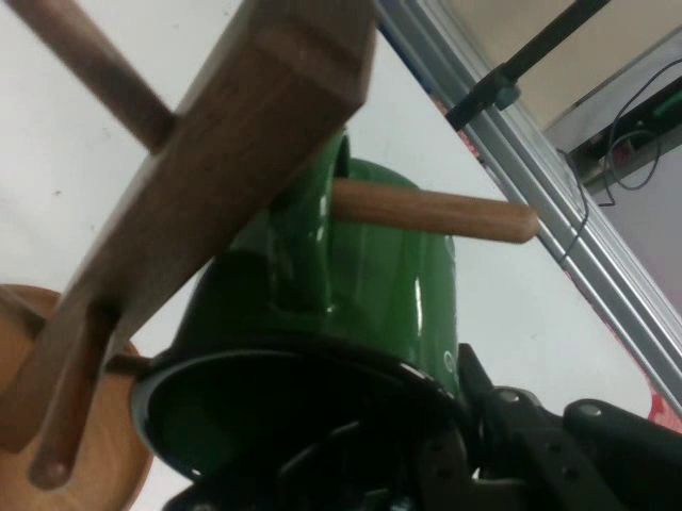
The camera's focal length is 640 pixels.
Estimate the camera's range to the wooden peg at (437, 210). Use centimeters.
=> 13.0
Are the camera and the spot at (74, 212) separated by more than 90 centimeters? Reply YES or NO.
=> NO
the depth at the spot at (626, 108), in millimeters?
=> 906
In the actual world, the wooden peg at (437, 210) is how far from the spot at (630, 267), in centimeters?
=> 79.1
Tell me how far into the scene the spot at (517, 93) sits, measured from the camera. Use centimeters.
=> 67.9
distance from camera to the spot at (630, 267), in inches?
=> 33.0
